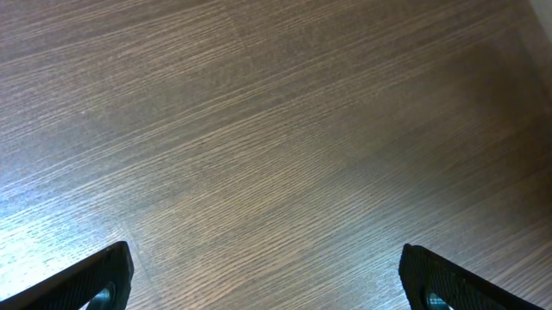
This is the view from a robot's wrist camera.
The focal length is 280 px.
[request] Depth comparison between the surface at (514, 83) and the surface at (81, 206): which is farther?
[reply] the surface at (514, 83)
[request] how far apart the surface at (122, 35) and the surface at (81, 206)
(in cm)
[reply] 15.9 centimetres
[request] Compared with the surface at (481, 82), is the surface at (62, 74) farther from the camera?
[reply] no
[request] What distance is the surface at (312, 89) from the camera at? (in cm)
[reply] 27.9 centimetres
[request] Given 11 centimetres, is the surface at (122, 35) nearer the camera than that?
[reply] no
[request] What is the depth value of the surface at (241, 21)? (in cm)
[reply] 27.5 centimetres
